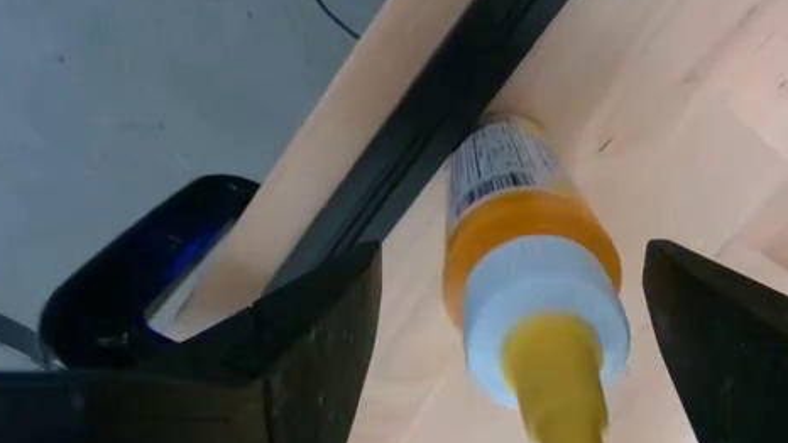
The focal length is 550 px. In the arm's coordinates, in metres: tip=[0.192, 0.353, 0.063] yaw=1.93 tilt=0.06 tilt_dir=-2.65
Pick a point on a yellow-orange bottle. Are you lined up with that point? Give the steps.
Yellow-orange bottle: pixel (533, 264)
Going straight down, the gripper lands at: (519, 261)
Offset right in the picture ≈ 0.001 m
Offset up in the picture ≈ 0.010 m
Picture right, in the arm's axes = (cos(yaw), sin(yaw)) = (cos(1.93), sin(1.93)) = (-0.352, 0.936)
Picture up, in the arm's axes = (-sin(yaw), cos(yaw)) = (-0.936, -0.352)
Move = offset right × picture right + offset up × picture up = 0.001 × (-0.352, 0.936) + 0.010 × (-0.936, -0.352) = (-0.010, -0.003) m
Goal = tip + move = (0.192, 0.353) + (-0.010, -0.003) = (0.182, 0.350) m
Length of the move = √((-0.010)² + (-0.003)²) = 0.010 m
Lined up (within 0.02 m)? 0.010 < 0.02, so yes
